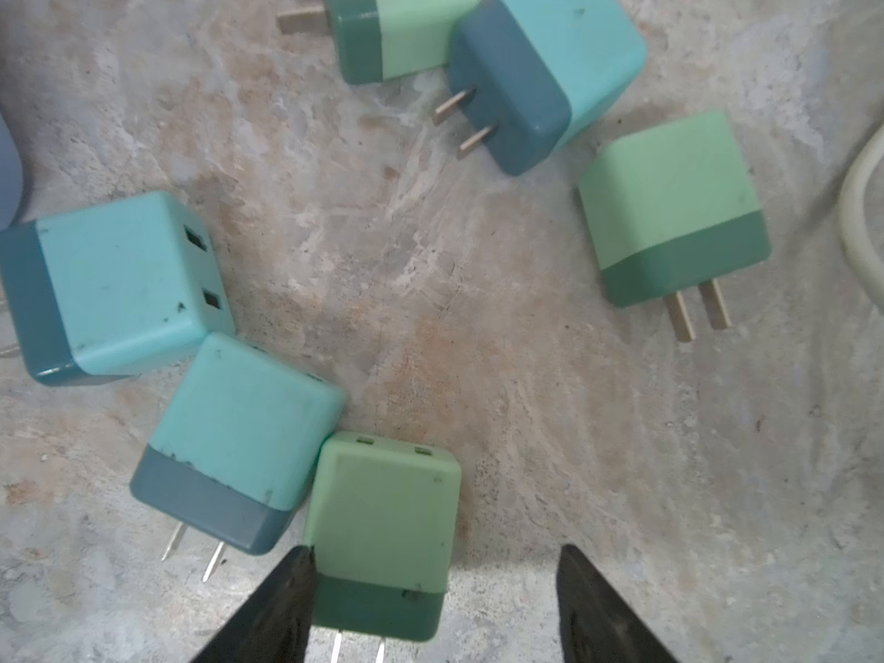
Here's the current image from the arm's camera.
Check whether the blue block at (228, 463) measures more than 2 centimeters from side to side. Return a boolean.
True
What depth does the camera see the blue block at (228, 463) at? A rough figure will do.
10 centimeters.
